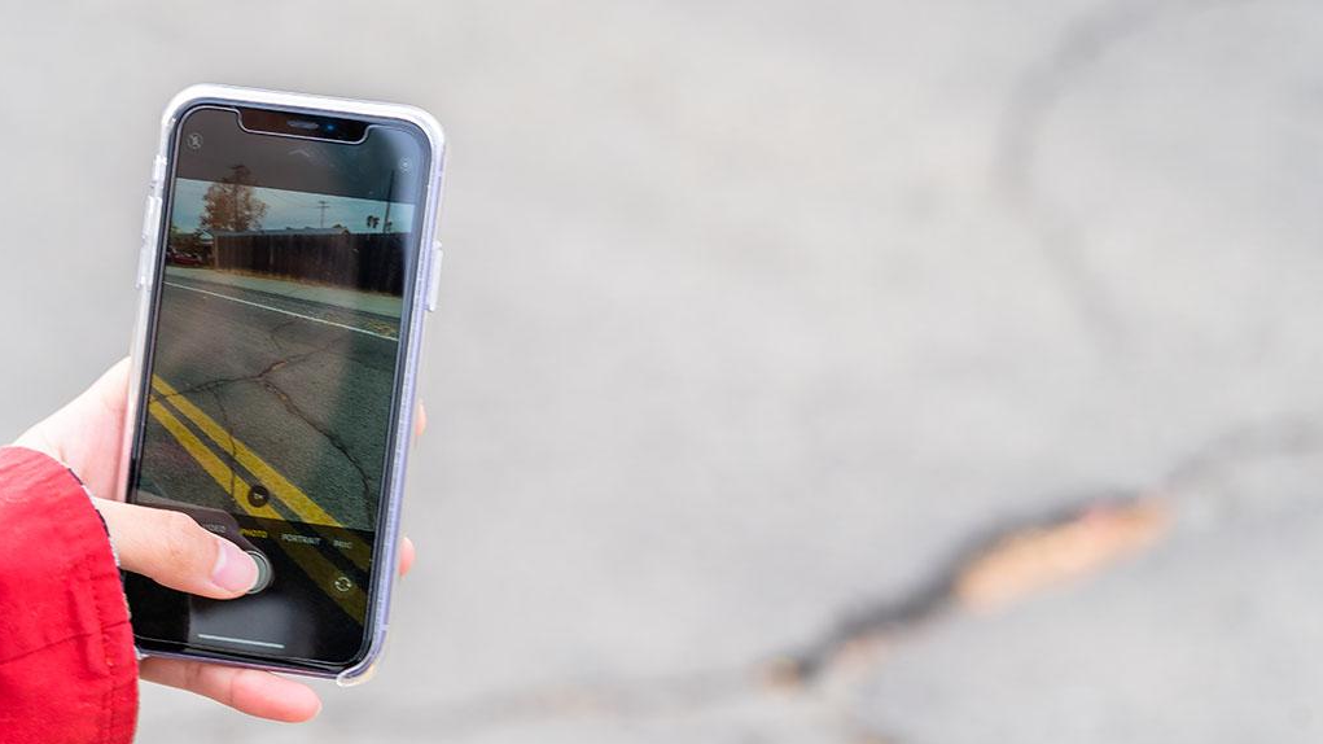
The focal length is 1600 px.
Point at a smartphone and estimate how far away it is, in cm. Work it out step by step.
Location: (283, 366)
Opposite edges: (268, 669), (297, 95)
Apparent size = √((297 − 268)² + (669 − 95)²) = 575 px
Physical size ≈ 14.4 cm
Distance = focal length × physical size ÷ apparent size = 1600 × 14.4 ÷ 575 = 40.1 cm
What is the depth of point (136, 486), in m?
0.404
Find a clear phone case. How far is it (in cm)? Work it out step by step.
Location: (412, 322)
Opposite edges: (267, 93), (366, 677)
Apparent size = √((366 − 267)² + (677 − 93)²) = 592 px
Physical size ≈ 14.9 cm
Distance = focal length × physical size ÷ apparent size = 1600 × 14.9 ÷ 592 = 40.3 cm
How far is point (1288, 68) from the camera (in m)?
0.533
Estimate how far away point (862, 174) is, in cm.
53.0
